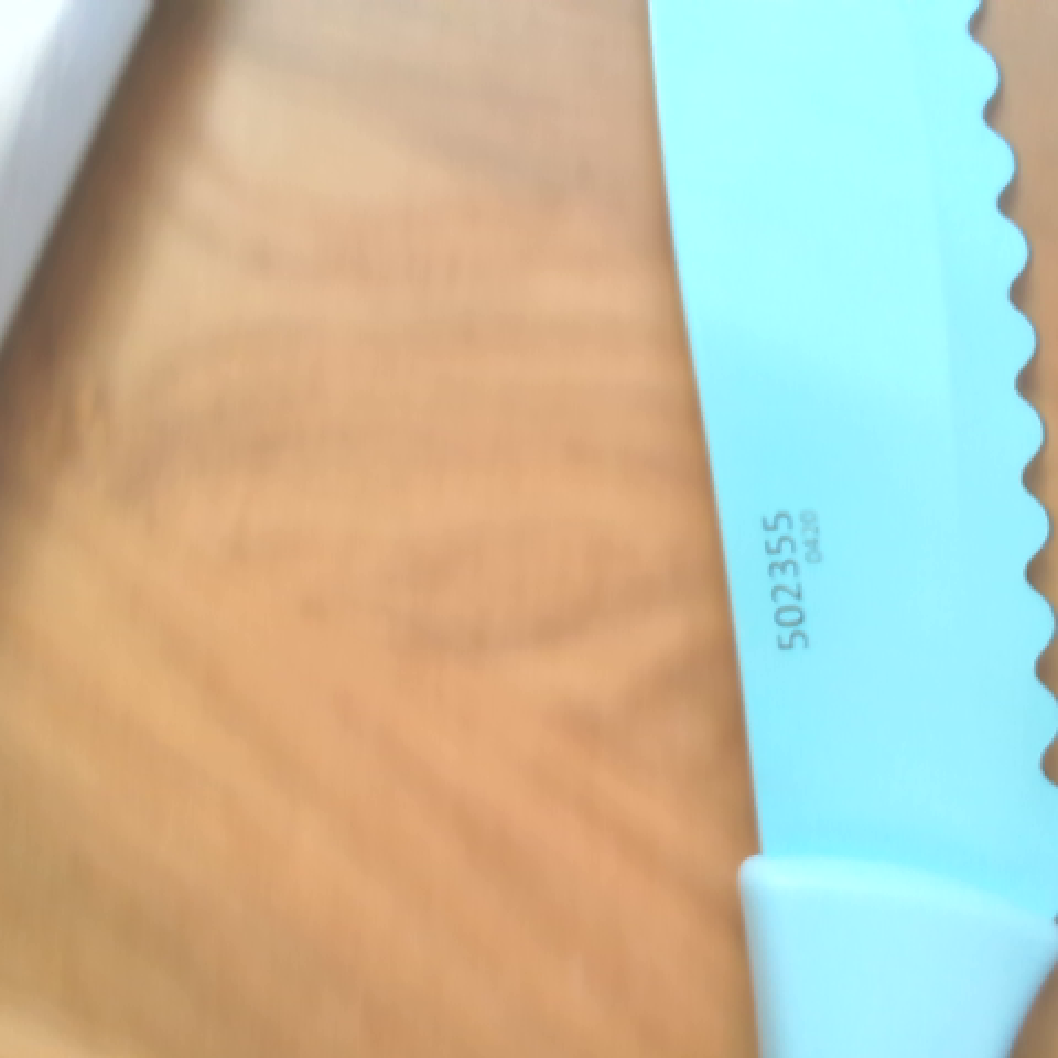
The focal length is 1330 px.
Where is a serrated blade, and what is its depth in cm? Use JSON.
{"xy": [856, 397], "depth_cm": 14.4}
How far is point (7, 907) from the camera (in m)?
0.145
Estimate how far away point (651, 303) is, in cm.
14.8
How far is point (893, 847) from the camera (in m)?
0.139
